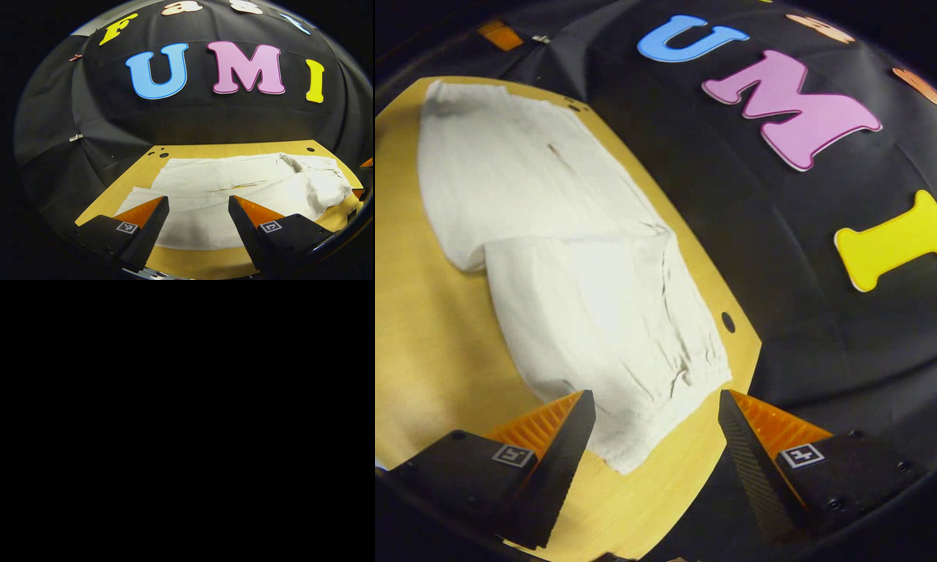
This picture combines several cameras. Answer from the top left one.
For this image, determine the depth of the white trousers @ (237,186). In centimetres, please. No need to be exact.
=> 37 cm, roughly.
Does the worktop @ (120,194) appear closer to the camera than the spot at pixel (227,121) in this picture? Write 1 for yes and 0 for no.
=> 1
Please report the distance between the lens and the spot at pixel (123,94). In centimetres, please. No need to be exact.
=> Its depth is about 61 cm.
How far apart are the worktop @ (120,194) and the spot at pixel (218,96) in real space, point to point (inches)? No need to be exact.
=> Just about 25 in.
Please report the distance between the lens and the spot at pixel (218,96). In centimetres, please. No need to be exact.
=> I'd say 53 cm.
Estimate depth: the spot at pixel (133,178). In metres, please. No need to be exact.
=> About 0.50 m.
